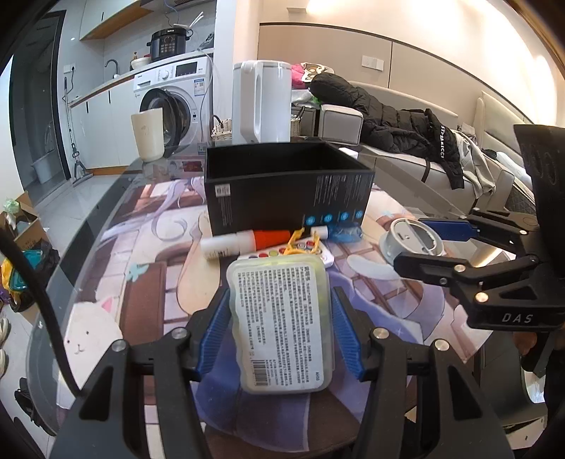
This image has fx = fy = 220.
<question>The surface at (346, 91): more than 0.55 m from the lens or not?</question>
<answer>Yes.</answer>
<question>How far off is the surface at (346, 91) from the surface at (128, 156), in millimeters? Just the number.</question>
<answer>1714</answer>
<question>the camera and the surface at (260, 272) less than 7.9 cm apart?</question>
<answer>No.</answer>
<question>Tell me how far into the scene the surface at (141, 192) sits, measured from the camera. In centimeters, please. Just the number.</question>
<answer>30.8</answer>
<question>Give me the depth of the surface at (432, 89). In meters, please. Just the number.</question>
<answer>1.127</answer>
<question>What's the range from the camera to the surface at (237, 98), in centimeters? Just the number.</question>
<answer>40.3</answer>
